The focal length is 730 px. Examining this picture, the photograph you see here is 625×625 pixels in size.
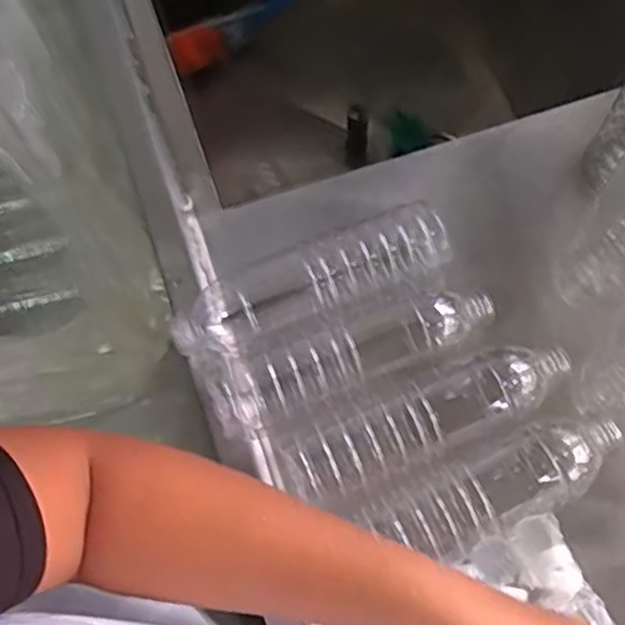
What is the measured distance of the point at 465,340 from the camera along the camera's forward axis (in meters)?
0.531

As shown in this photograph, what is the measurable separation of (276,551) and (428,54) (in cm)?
91.5

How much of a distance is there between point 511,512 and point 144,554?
239mm

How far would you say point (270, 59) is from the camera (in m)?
1.072

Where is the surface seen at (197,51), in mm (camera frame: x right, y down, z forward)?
(-166, -379, 1098)

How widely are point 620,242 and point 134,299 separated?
1.367ft

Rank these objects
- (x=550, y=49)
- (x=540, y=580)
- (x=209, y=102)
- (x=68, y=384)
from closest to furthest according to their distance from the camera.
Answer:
(x=540, y=580) < (x=68, y=384) < (x=550, y=49) < (x=209, y=102)

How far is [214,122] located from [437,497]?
2.469 feet

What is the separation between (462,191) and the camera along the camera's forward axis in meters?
0.601

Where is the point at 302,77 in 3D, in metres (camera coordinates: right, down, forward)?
(-0.012, -0.340, 1.083)

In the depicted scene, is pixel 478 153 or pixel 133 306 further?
pixel 133 306

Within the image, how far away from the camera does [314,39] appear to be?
1063 millimetres

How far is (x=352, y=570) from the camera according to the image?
1.130 ft

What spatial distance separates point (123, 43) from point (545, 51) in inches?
21.53

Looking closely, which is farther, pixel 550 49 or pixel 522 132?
pixel 550 49

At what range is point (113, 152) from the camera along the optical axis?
2.629 feet

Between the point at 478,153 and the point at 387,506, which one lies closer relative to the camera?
the point at 387,506

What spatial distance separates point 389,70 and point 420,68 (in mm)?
48

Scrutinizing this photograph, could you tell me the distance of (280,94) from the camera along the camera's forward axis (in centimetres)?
108.0

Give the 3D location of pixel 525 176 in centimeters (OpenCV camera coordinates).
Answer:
(17.6, -11.1, 59.6)

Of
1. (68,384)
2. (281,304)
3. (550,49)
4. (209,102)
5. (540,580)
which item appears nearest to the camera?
(540,580)

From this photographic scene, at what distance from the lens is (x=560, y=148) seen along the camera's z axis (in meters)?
0.587

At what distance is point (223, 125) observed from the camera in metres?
1.076
